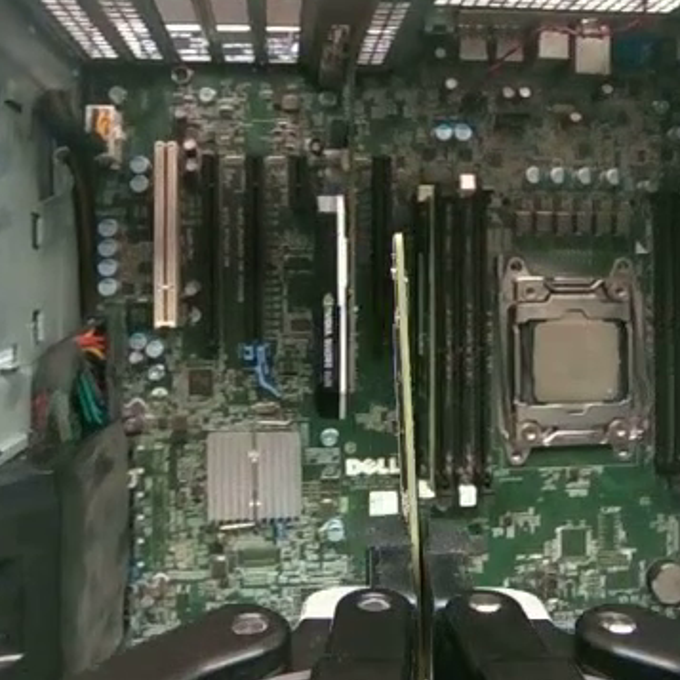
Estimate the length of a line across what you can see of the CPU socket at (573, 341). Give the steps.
Real size ≈ 8.3 cm
Edges: (572, 277), (577, 444)
Apparent size = √((577 − 572)² + (444 − 277)²) = 167 px
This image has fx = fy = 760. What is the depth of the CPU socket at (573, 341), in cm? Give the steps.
Depth = focal length × real size / apparent size = 760 × 8.3 / 167 = 37.8 cm
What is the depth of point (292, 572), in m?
0.363
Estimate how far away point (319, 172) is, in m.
0.364
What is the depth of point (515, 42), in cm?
36.2
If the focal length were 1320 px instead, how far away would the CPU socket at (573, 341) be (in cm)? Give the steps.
Depth = focal length × real size / apparent size = 1320 × 8.3 / 167 = 65.6 cm
